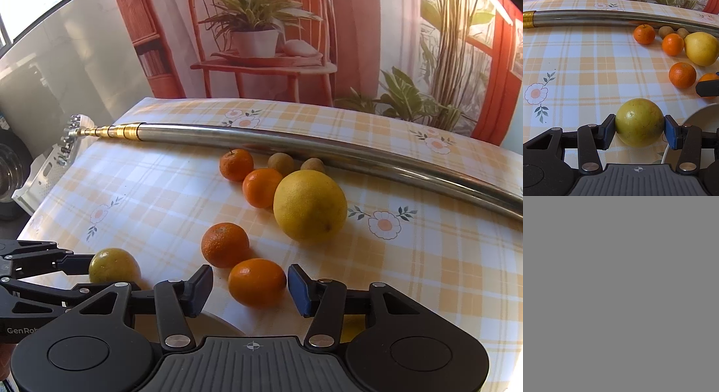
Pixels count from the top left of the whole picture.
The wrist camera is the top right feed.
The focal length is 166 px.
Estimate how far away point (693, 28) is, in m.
0.31
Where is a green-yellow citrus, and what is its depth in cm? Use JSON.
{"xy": [639, 125], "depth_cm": 12.6}
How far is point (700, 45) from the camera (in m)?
0.23
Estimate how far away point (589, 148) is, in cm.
7.4
